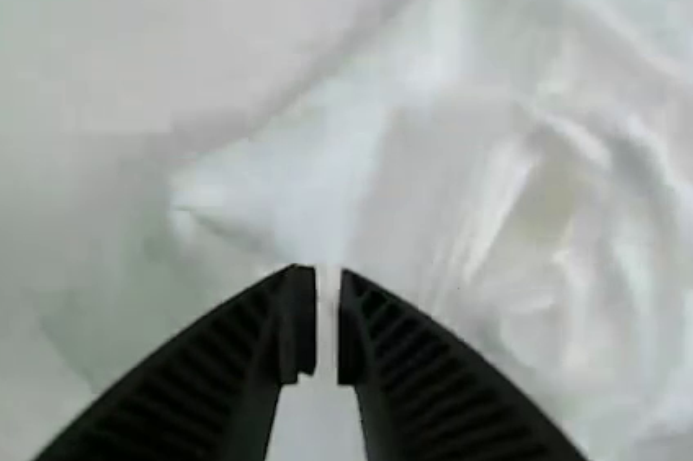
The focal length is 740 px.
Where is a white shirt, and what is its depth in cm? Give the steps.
Pixel: (549, 185)
Edge pixels: (379, 30), (675, 429)
Size in the image = sqrt((675 - 379)**2 + (429 - 30)**2) = 497 px
True size ~ 13.5 cm
Depth = focal length * true size / size in the image = 740 * 13.5 / 497 = 20.1 cm
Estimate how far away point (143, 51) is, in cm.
18.5
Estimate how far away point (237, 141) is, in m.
0.189
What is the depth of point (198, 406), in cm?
9.6
